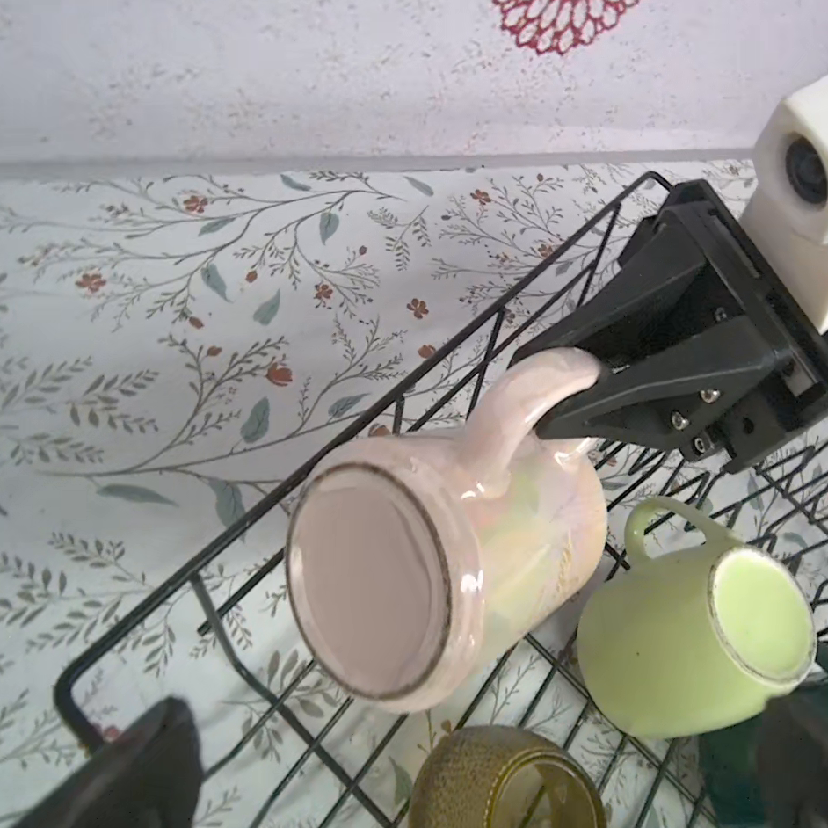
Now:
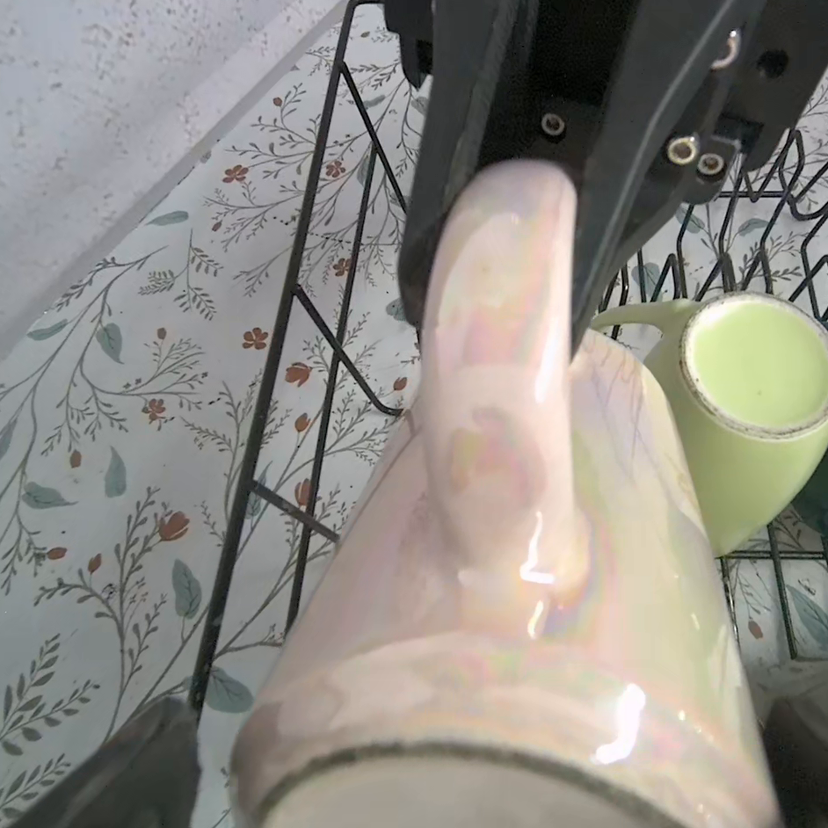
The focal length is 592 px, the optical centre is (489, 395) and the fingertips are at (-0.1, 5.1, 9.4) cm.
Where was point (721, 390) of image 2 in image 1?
[724, 606]
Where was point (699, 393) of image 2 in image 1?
[711, 594]
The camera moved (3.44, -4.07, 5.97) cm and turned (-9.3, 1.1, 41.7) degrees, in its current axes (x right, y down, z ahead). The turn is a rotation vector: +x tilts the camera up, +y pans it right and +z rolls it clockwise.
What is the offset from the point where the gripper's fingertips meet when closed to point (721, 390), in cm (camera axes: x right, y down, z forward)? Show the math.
In image 1: (724, 606)
Lens distortion: small, but non-square pixels can throw off triangulation
Estimated depth: about 20.6 cm
Right of the camera = (x - centre x) * depth / focal length = (721 - 489) * 20.6 / 592 = 8.1 cm
Down from the camera = (y - centre y) * depth / focal length = (390 - 395) * 20.6 / 592 = -0.2 cm
Offset = (right, down, depth) - fingertips = (8.1, -0.2, 20.6) - (-0.1, 5.1, 9.4) = (8.2, -5.3, 11.2) cm
Between the fingers? no
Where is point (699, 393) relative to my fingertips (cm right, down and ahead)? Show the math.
In image 1: (711, 594)
Lens distortion: small, but non-square pixels can throw off triangulation
Estimated depth: about 20.6 cm
Right of the camera = (x - centre x) * depth / focal length = (699 - 489) * 20.6 / 592 = 7.3 cm
Down from the camera = (y - centre y) * depth / focal length = (393 - 395) * 20.6 / 592 = -0.1 cm
Offset = (right, down, depth) - fingertips = (7.3, -0.1, 20.6) - (-0.1, 5.1, 9.4) = (7.4, -5.2, 11.2) cm
Between the fingers? no
